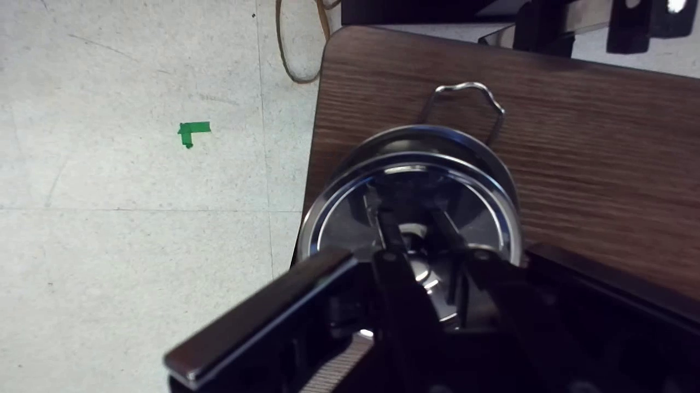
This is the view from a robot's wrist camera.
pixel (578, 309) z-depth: 4 inches
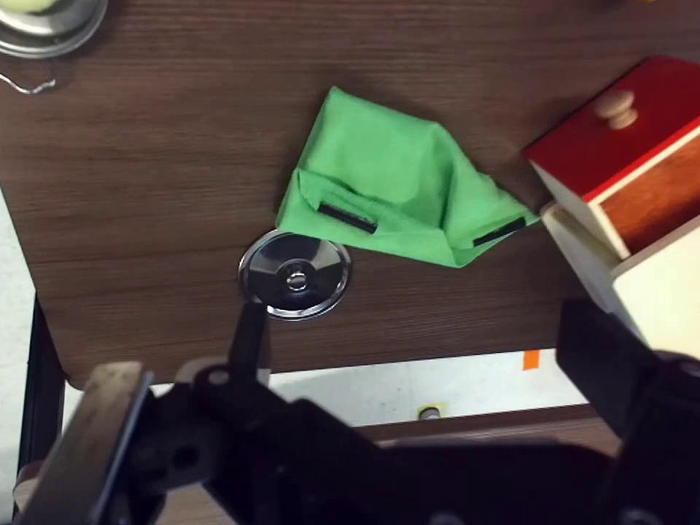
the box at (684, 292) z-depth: 15 inches
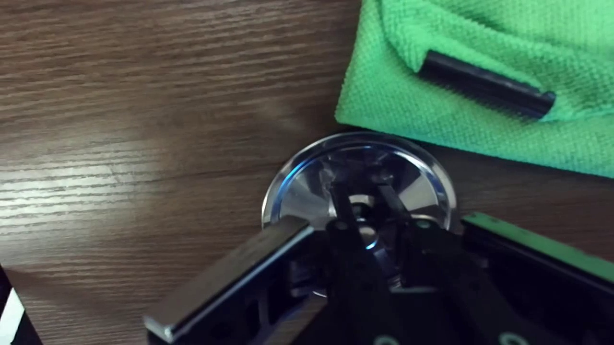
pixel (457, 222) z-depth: 7 inches
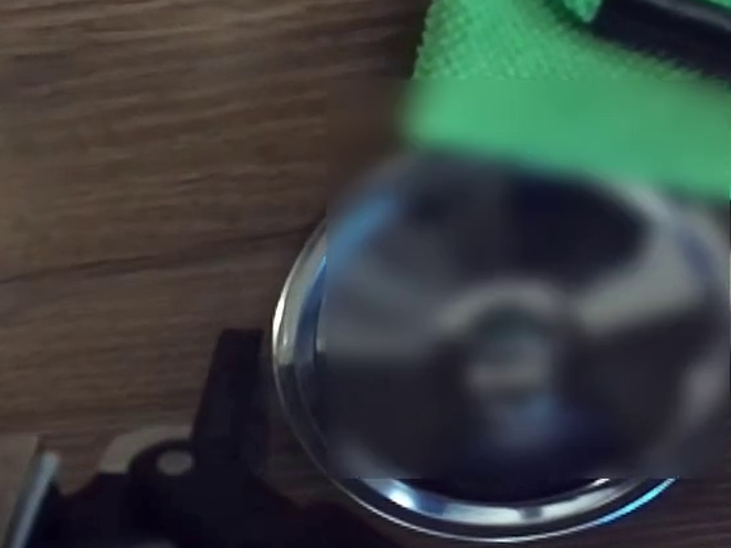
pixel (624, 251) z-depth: 7 inches
